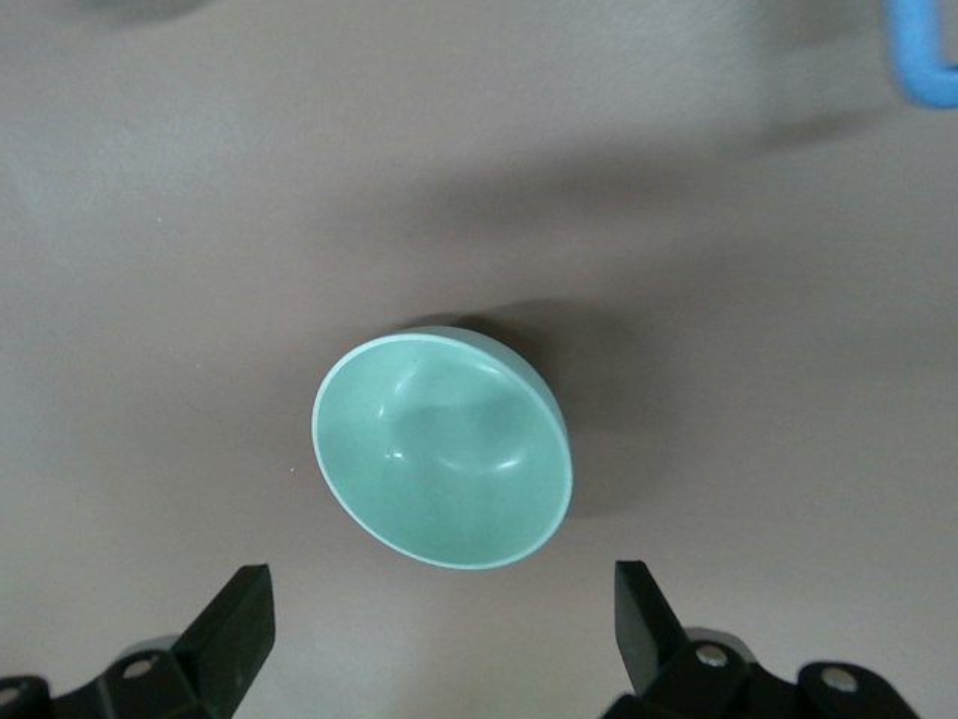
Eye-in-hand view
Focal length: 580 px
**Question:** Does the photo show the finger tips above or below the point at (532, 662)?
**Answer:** above

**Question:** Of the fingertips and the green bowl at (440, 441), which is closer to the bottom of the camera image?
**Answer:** the fingertips

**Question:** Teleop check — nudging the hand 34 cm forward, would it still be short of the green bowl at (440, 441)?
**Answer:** no

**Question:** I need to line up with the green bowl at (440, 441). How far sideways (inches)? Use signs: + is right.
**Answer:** -0.5

